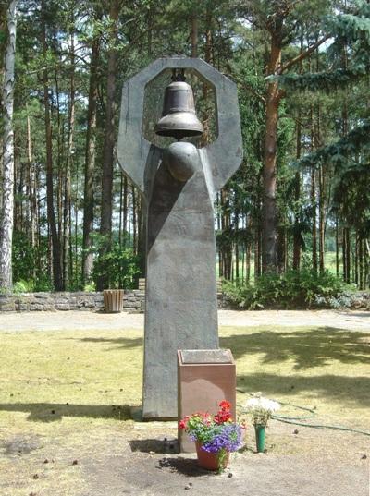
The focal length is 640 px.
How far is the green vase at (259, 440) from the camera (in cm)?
540.6
